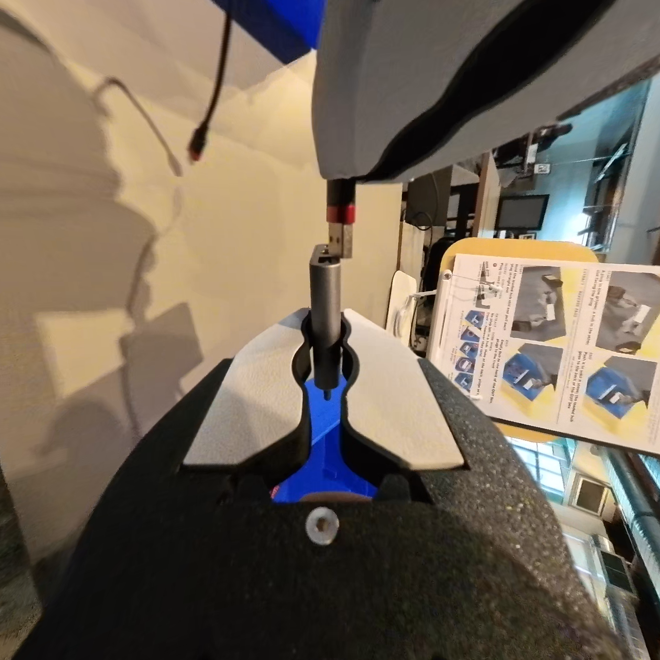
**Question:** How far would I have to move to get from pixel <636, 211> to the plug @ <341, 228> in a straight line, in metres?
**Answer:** 7.252 m.

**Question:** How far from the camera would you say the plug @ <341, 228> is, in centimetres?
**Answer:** 9.8 cm.

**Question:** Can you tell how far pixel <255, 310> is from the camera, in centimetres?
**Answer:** 29.3 cm.

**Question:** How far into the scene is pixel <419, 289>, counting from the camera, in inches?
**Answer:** 29.2 in.

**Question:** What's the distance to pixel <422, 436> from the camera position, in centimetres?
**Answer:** 7.0 cm.

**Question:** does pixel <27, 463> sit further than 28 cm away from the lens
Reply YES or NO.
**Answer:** NO.

